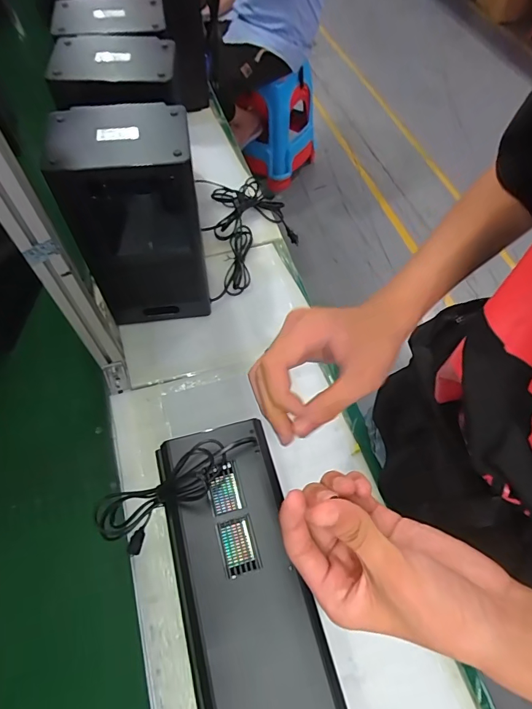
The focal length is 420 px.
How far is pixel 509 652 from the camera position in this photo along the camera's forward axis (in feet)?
0.702

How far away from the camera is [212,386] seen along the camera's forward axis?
0.779 meters

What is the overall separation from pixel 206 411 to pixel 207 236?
1.348 ft

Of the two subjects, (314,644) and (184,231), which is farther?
(184,231)

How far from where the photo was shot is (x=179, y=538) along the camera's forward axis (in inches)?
18.59

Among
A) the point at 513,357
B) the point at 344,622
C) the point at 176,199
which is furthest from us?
the point at 176,199

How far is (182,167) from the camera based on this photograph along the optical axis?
55.6 centimetres

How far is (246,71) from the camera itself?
1.597 m

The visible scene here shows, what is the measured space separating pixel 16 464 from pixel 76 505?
121mm

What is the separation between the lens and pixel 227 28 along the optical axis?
63.60 inches

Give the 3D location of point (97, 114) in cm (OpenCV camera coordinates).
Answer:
(-24.0, -34.2, 59.5)

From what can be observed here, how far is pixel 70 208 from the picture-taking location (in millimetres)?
591

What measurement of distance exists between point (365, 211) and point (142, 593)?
1973 millimetres

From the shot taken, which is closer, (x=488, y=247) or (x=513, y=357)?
(x=513, y=357)

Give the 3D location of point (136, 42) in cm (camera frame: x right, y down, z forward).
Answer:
(-21.5, -51.8, 69.1)

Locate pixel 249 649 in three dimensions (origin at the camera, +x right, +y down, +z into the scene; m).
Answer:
(-0.017, 0.304, 0.429)

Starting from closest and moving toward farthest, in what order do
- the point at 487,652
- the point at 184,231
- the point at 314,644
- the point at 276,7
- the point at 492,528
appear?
the point at 487,652 → the point at 492,528 → the point at 314,644 → the point at 184,231 → the point at 276,7

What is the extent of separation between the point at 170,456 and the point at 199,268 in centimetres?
35.6

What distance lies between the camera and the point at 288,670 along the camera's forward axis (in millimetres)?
423

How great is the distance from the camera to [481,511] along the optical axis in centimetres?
35.2

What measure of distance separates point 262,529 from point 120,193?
1.569 feet

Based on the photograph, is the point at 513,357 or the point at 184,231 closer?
the point at 513,357

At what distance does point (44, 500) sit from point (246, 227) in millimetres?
687
